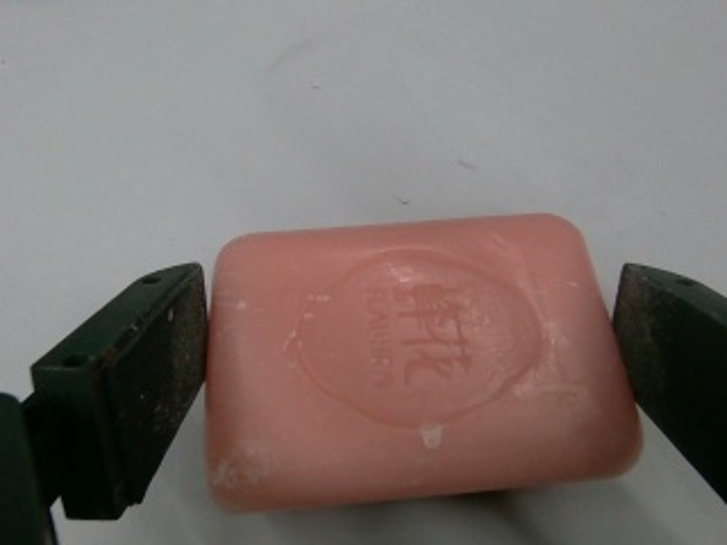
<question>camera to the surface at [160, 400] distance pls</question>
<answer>75 millimeters</answer>
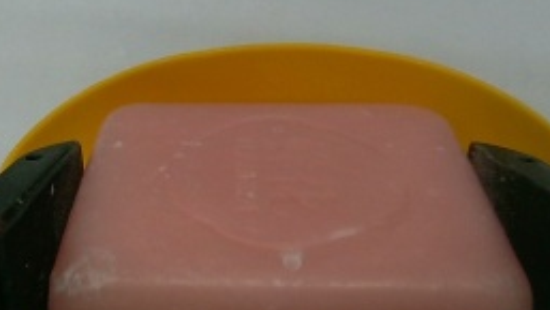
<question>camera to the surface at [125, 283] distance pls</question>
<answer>65 millimeters</answer>
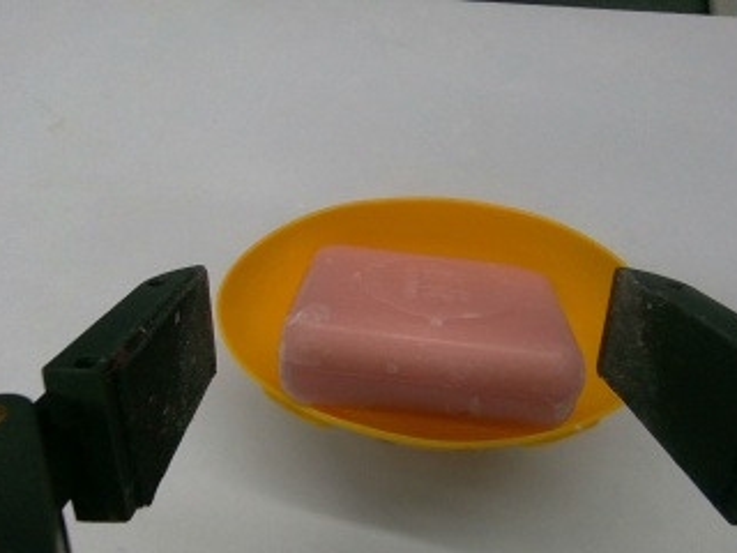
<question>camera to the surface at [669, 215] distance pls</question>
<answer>218 millimeters</answer>
